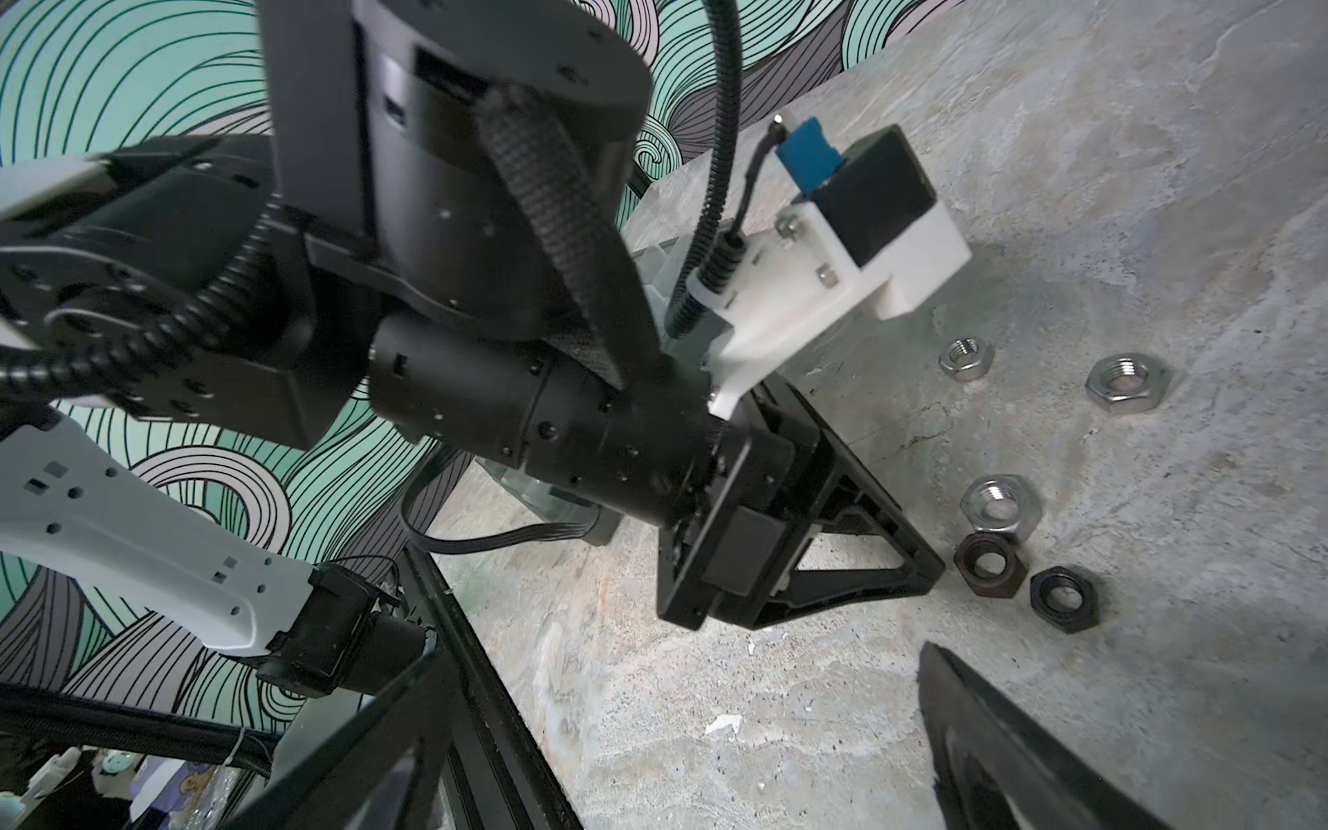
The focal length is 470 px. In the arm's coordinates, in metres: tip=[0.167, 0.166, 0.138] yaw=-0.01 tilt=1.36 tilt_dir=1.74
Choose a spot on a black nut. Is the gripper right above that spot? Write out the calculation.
Black nut: at (1072, 620)
Spot straight below the gripper: (923, 788)
Gap right in the picture ~ 0.068 m
Gap up in the picture ~ 0.033 m
Picture right, in the arm's axes = (cos(yaw), sin(yaw)) = (cos(-0.01), sin(-0.01)) = (1.000, -0.010)
Picture up, in the arm's axes = (-sin(yaw), cos(yaw)) = (0.010, 1.000)
Move = gap right * picture right + gap up * picture up = 0.068 * (1.000, -0.010) + 0.033 * (0.010, 1.000) = (0.068, 0.032) m
Target = tip + move = (0.167, 0.166) + (0.068, 0.032) = (0.235, 0.198) m
Distance to move = sqrt(0.068**2 + 0.032**2) = 0.075 m
Lined up (within 0.02 m)? 0.075 >= 0.02, so no
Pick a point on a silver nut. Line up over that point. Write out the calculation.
Silver nut: at (1003, 508)
Spot straight below the gripper: (923, 788)
Gap right in the picture ~ 0.066 m
Gap up in the picture ~ 0.079 m
Picture right, in the arm's axes = (cos(yaw), sin(yaw)) = (cos(-0.01), sin(-0.01)) = (1.000, -0.010)
Picture up, in the arm's axes = (-sin(yaw), cos(yaw)) = (0.010, 1.000)
Move = gap right * picture right + gap up * picture up = 0.066 * (1.000, -0.010) + 0.079 * (0.010, 1.000) = (0.067, 0.078) m
Target = tip + move = (0.167, 0.166) + (0.067, 0.078) = (0.234, 0.244) m
Distance to move = sqrt(0.067**2 + 0.078**2) = 0.103 m
Lined up to begin with (within 0.02 m)? 0.103 >= 0.02, so no
